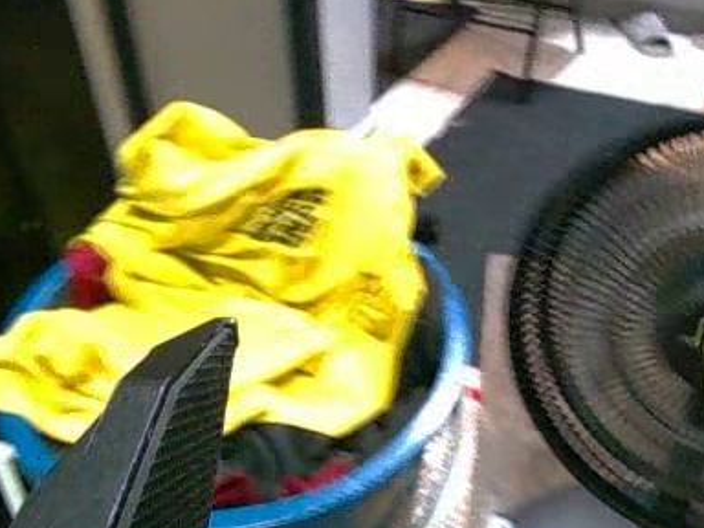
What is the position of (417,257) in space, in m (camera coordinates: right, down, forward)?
(0.048, -0.005, 0.538)

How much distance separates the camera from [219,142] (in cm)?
57.4

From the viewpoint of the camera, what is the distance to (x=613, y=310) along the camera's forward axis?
0.560 m

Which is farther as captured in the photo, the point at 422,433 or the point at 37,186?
the point at 37,186

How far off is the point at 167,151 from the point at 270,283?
0.123 m

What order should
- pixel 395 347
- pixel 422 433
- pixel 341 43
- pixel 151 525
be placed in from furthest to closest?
pixel 341 43, pixel 395 347, pixel 422 433, pixel 151 525

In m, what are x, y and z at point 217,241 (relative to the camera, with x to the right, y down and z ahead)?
(-0.101, -0.018, 0.568)

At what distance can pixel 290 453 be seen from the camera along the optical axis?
469 millimetres

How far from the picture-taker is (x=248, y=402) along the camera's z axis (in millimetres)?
494

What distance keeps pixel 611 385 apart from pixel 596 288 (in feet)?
0.264

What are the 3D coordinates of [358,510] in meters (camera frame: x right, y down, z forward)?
(0.004, 0.134, 0.408)

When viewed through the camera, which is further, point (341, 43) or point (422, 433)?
point (341, 43)

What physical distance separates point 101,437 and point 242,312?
0.477 m

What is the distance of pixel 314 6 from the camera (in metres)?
1.305

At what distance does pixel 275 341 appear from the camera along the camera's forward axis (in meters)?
0.532

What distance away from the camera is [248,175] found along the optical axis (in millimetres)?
558

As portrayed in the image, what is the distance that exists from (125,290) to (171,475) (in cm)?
50.4

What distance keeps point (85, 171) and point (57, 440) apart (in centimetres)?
27.2

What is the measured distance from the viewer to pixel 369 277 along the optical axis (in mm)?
538

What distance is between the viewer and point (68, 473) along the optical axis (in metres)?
0.077

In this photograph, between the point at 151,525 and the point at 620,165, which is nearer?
the point at 151,525

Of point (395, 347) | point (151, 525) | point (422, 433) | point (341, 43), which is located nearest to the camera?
point (151, 525)

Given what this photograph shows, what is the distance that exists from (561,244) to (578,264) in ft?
0.066
